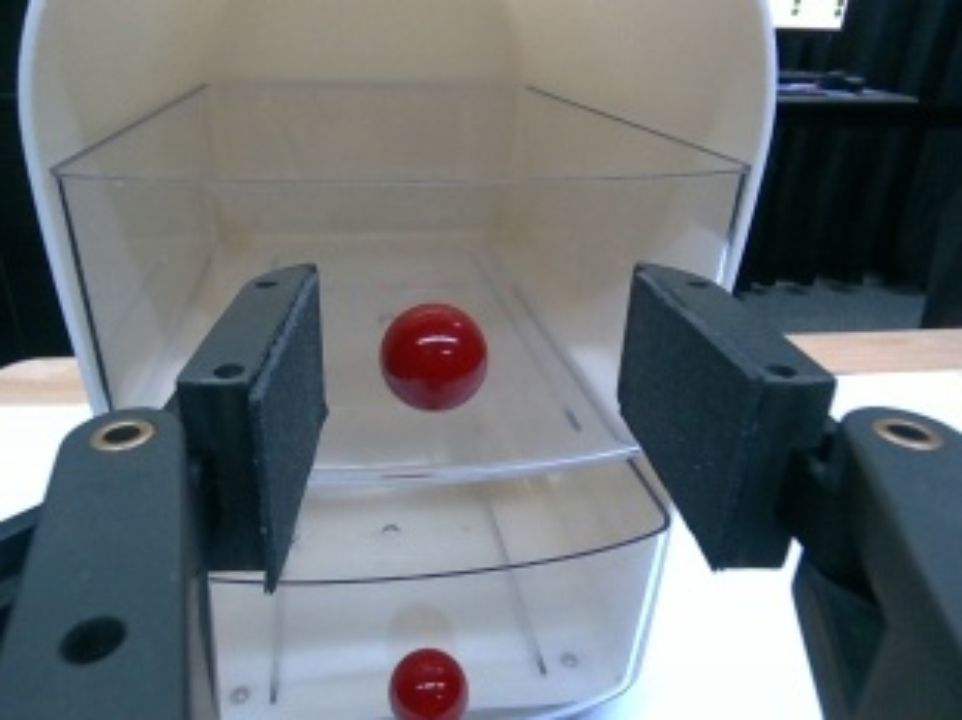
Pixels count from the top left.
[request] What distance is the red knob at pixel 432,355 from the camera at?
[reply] About 10.4 cm
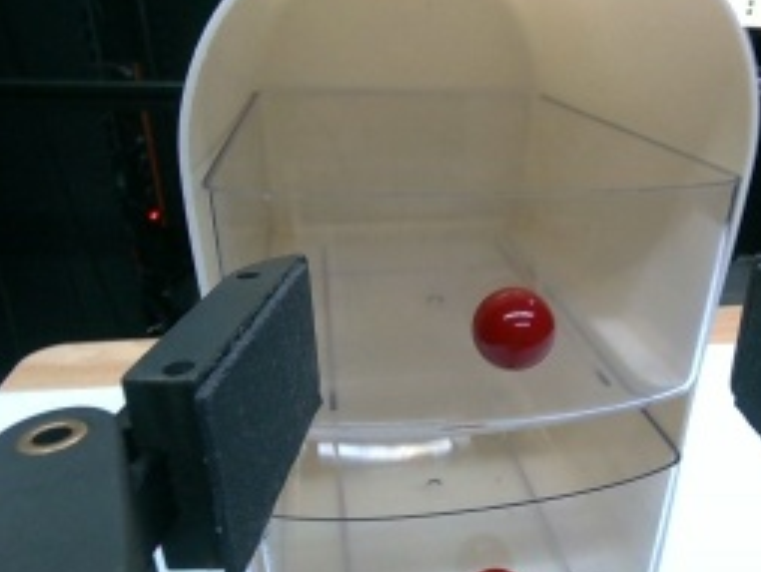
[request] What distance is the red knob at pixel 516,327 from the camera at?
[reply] About 13.1 cm
